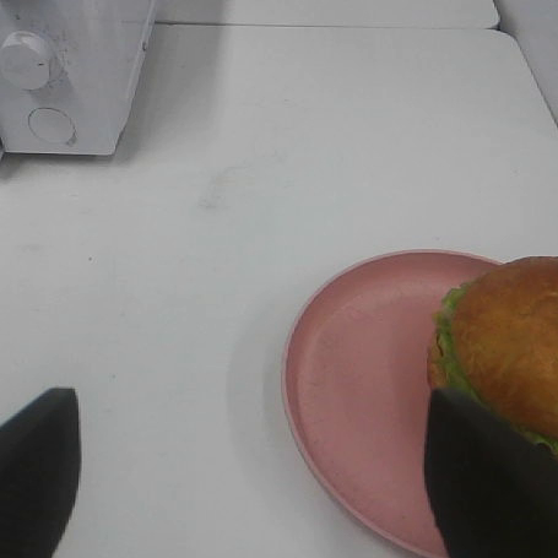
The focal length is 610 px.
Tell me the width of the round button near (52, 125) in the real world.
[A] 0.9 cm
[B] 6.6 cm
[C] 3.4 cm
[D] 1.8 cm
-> [C]
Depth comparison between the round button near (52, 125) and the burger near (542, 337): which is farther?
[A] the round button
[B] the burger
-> [A]
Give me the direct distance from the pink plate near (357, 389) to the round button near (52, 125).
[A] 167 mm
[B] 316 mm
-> [B]
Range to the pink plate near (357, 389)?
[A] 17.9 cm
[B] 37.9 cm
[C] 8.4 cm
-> [B]
